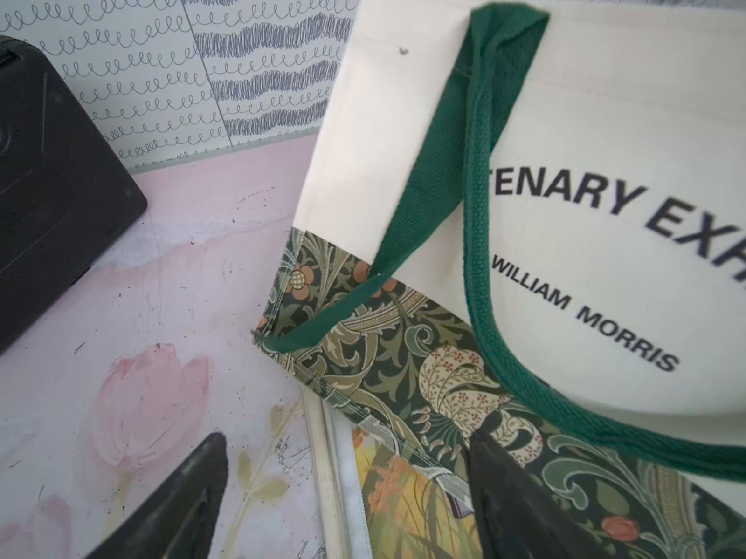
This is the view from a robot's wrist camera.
[INFO] the bag located at (x=634, y=247) L/R: right
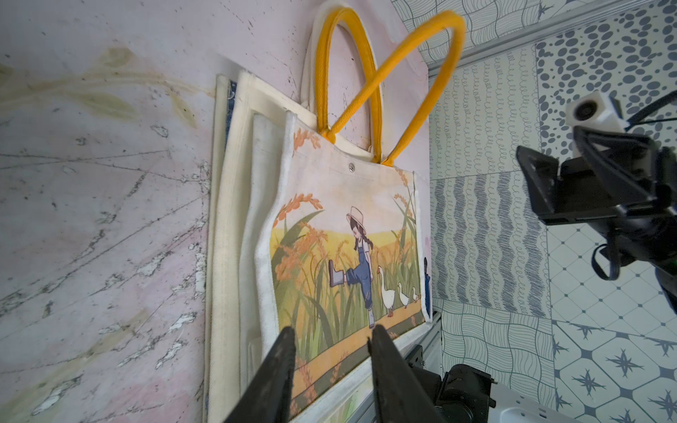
[INFO] the yellow handle located at (x=344, y=15) L/R: right
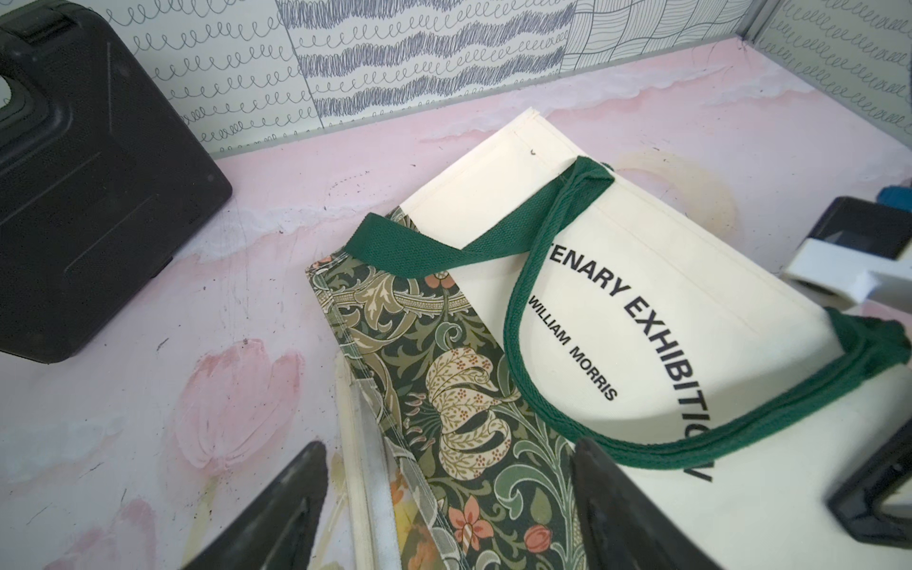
[INFO] the green strap located at (x=384, y=244) L/R: left
